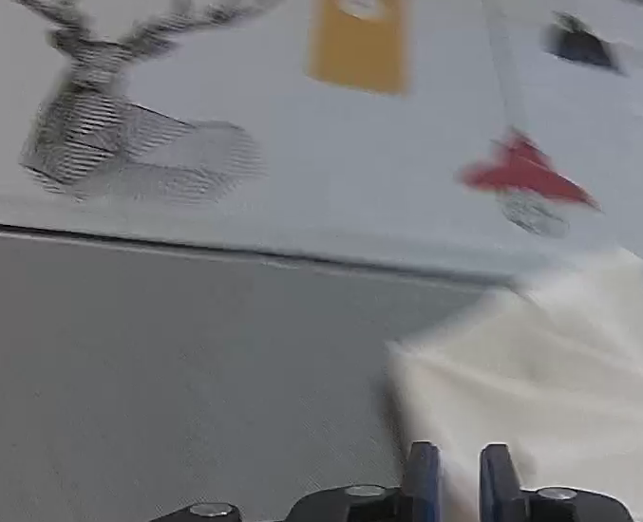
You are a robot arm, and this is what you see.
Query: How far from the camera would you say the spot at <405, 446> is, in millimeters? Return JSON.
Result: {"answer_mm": 287}
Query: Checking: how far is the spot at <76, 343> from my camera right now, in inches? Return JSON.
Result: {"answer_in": 11.6}
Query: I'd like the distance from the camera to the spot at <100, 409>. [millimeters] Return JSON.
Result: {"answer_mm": 280}
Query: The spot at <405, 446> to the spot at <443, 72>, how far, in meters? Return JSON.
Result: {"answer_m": 0.251}
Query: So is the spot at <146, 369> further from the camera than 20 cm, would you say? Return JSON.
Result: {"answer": true}
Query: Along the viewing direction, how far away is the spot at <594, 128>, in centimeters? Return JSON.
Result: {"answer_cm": 43.4}
